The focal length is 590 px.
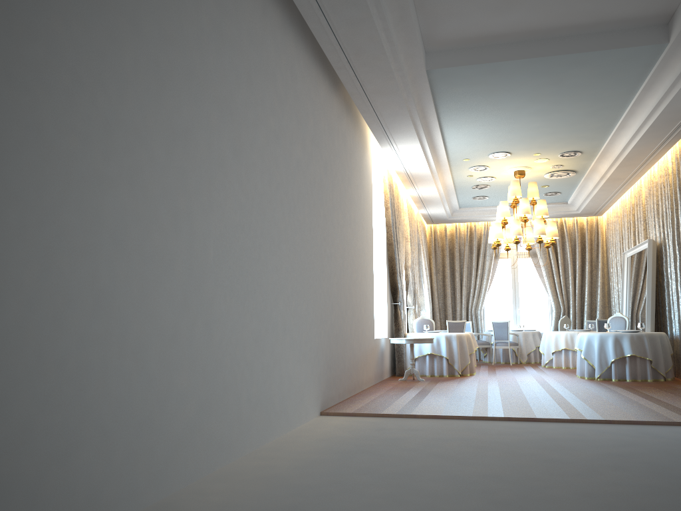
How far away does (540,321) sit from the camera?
76.7 feet

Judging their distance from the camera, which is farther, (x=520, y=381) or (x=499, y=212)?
(x=499, y=212)

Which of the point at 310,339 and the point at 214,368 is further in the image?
the point at 310,339

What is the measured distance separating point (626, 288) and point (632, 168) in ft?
10.0

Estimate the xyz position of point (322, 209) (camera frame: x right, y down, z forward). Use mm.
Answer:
(-222, -562, 7174)

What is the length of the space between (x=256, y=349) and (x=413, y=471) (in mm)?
1656

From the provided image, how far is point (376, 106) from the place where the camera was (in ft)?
27.3

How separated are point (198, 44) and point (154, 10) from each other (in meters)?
0.57

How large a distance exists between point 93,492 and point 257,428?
214cm

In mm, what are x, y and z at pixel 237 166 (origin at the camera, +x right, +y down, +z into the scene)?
(-826, -713, 4739)

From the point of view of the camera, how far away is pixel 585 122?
9.83 m

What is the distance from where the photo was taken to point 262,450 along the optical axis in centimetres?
484

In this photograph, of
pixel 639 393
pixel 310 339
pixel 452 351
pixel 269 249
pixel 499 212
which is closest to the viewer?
pixel 269 249

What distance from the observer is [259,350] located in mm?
5035

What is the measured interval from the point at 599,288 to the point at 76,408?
16.2m

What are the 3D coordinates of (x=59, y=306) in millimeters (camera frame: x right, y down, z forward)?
(-1289, 233, 2706)

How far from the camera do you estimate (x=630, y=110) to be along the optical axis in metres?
9.13

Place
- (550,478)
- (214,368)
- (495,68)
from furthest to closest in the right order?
(495,68) → (214,368) → (550,478)

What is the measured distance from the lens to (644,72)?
7.91 meters

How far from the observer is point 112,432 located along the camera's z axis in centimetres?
305

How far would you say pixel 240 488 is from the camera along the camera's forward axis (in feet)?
12.2

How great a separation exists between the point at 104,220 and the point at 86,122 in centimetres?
50

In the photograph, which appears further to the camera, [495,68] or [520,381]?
[520,381]
